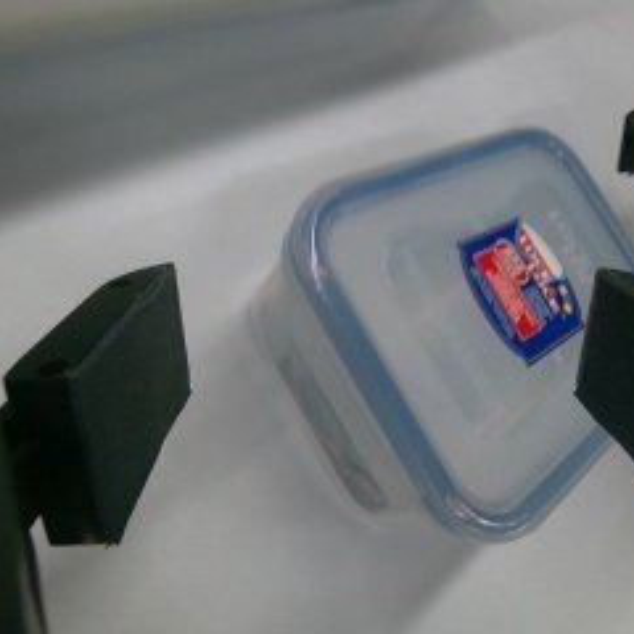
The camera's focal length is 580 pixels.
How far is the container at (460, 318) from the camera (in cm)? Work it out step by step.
Physical span ~ 9.2 cm
Edge pixels: (379, 170), (561, 501)
Span in the image = sqrt((561 - 379)**2 + (501 - 170)**2) = 378 px
Depth = focal length * physical span / span in the image = 580 * 9.2 / 378 = 14.1 cm
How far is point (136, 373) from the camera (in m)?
0.085
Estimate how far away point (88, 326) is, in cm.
8.0
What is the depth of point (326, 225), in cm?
13.1
